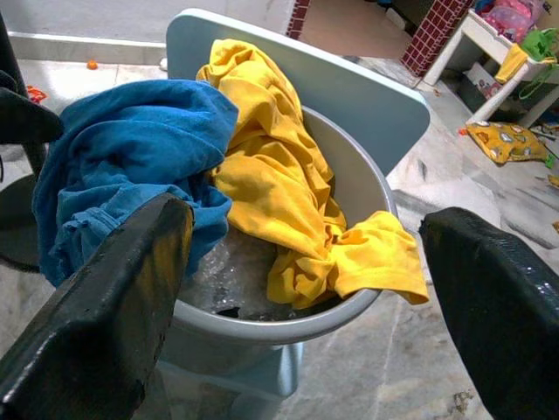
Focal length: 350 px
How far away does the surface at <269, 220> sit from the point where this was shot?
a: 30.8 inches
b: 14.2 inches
b
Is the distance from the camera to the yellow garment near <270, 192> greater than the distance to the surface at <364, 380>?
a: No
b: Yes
a
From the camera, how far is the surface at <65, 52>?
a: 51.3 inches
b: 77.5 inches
a
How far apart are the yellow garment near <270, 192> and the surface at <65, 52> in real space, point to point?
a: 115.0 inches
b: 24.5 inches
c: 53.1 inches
c
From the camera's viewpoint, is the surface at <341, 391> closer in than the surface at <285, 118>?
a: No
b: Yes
a
